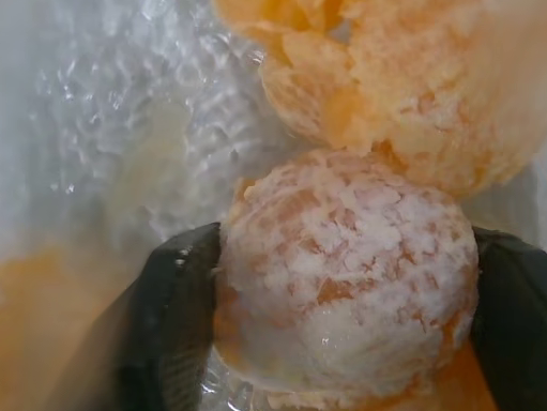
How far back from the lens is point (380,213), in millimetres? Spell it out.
seventy-six millimetres

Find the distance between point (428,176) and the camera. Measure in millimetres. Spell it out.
eighty-two millimetres

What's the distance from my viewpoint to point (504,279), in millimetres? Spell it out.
seventy-four millimetres

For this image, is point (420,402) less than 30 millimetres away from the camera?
no

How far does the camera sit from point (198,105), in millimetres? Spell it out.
one hundred eleven millimetres

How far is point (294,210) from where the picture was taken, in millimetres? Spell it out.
seventy-nine millimetres

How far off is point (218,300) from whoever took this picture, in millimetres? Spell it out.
eighty-nine millimetres

